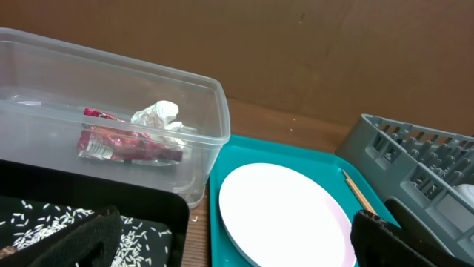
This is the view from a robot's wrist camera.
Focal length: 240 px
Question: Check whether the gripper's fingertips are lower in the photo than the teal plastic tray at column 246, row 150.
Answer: Yes.

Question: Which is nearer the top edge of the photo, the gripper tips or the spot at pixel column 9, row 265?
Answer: The gripper tips are closer to the top edge than the spot at pixel column 9, row 265.

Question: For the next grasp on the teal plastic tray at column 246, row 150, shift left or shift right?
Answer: Should be right.

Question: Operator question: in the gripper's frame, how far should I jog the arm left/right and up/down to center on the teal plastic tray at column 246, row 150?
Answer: The gripper should go 15 mm to the right and 149 mm down.

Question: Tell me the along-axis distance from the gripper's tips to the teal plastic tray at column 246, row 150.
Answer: 313 mm along the approach axis.

